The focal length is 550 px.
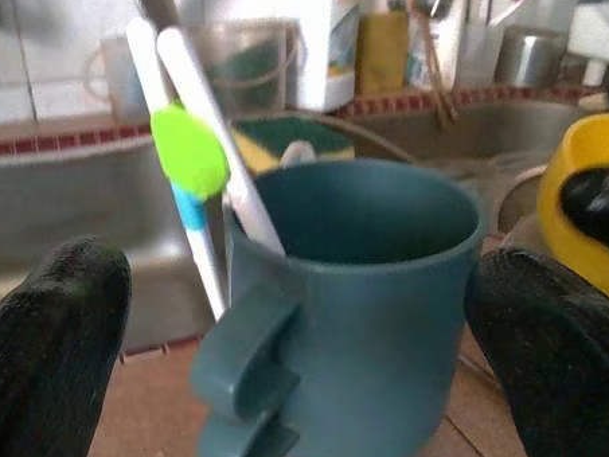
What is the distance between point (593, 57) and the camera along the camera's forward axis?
2.348 feet

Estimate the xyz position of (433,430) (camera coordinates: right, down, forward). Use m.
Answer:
(0.046, 0.072, 0.195)

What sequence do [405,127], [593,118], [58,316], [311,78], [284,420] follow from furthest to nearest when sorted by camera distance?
[405,127] → [311,78] → [593,118] → [284,420] → [58,316]

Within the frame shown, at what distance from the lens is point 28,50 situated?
0.525 meters

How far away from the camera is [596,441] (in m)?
0.070

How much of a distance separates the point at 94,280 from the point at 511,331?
0.067 metres

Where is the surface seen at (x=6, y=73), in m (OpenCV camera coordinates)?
(-0.304, -0.158, 0.524)

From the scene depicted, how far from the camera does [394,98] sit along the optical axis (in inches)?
26.48

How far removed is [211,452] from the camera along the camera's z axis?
15.0 cm

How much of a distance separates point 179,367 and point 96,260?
0.166 m

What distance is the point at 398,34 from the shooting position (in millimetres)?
676

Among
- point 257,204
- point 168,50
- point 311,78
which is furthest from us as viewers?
point 311,78

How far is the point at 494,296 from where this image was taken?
0.310ft

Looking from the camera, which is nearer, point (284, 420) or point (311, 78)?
point (284, 420)

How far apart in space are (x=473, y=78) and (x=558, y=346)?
0.709 m

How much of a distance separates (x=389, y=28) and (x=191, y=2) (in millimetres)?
242

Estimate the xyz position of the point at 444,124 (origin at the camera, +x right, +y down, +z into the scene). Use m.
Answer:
(0.174, -0.131, 0.695)

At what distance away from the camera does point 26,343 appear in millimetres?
64

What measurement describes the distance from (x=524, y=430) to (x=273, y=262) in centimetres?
8.1

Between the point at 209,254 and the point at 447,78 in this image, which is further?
the point at 447,78

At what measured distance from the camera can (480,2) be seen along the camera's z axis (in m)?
0.714

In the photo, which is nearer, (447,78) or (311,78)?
(311,78)

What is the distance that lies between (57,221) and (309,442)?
1.409 feet
